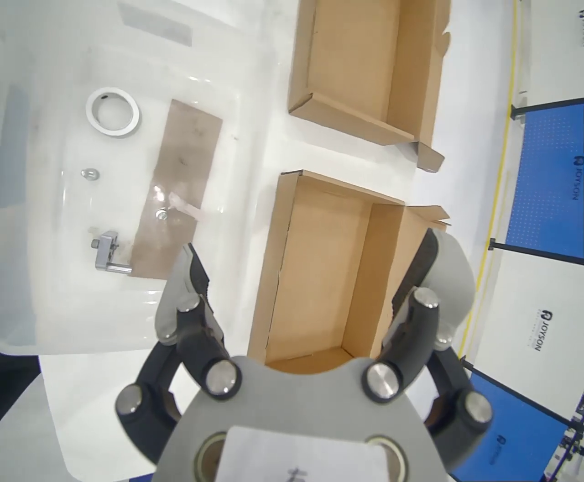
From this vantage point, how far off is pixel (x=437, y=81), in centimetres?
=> ~55.4 centimetres
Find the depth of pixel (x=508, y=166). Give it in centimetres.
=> ~238.1 centimetres
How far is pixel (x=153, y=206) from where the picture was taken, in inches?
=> ~9.9 inches
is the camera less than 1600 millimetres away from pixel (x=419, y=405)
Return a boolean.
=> false
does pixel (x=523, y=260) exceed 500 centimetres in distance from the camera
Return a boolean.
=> false
